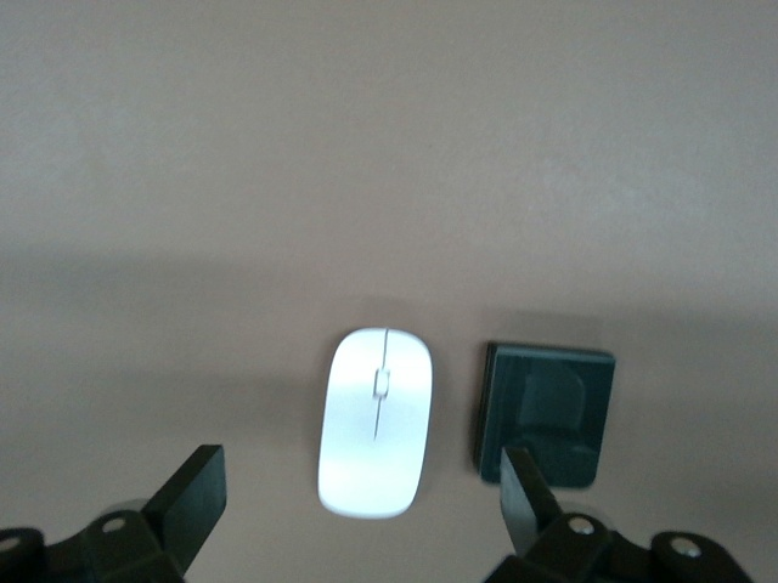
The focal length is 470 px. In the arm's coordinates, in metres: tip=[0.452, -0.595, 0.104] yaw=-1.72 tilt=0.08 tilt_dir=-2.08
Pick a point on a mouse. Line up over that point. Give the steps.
Mouse: pixel (379, 385)
Where the gripper would land: (361, 395)
Gap right in the picture ~ 0.010 m
Gap up in the picture ~ 0.005 m
Picture right, in the arm's axes = (cos(yaw), sin(yaw)) = (cos(-1.72), sin(-1.72)) = (-0.149, -0.989)
Picture up, in the arm's axes = (-sin(yaw), cos(yaw)) = (0.989, -0.149)
Move = gap right * picture right + gap up * picture up = 0.010 * (-0.149, -0.989) + 0.005 * (0.989, -0.149) = (0.003, -0.011) m
New position = tip + move = (0.452, -0.595) + (0.003, -0.011) = (0.455, -0.606) m
Distance to move = sqrt(0.003**2 + (-0.011)**2) = 0.011 m
Already lined up (within 0.02 m)? 0.011 < 0.02, so yes
